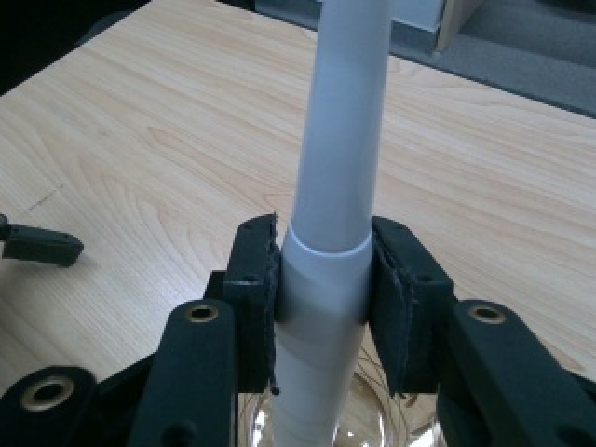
1. What's the distance between the surface at (10, 379) and the surface at (41, 56)?
A: 65.2 centimeters B: 137.5 centimeters C: 30.9 centimeters D: 14.7 centimeters
B
2. From the camera, how far is the white tube at (338, 224)?
A: 14.1 centimeters B: 8.1 centimeters
B
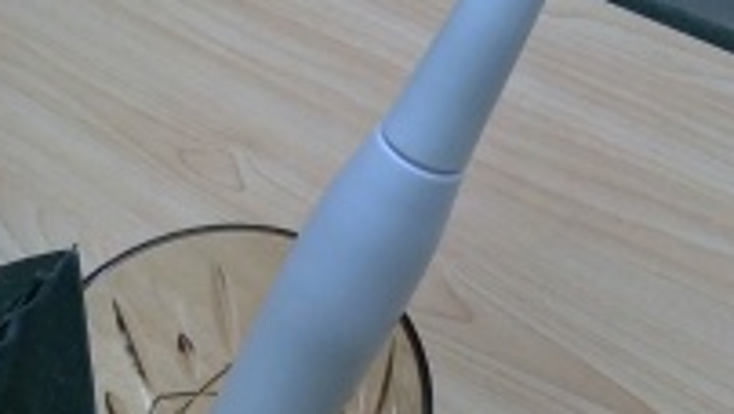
3. What's the distance between the white toothbrush at (419, 161) and the surface at (579, 45)?
A: 25.6 centimeters B: 13.9 centimeters C: 47.1 centimeters
A
4. From the camera, how far is the surface at (579, 45)?
A: 50.7 centimeters B: 25.0 centimeters C: 35.6 centimeters
C
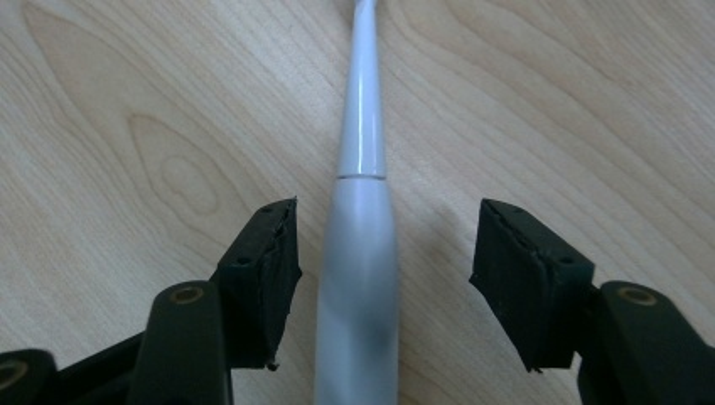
5. What's the distance between the toothbrush at (363, 127) and the surface at (51, 265)?
A: 11.7 centimeters B: 19.5 centimeters
A
6. From the camera, how far is the surface at (510, 279)?
A: 8.1 centimeters B: 4.6 centimeters
A
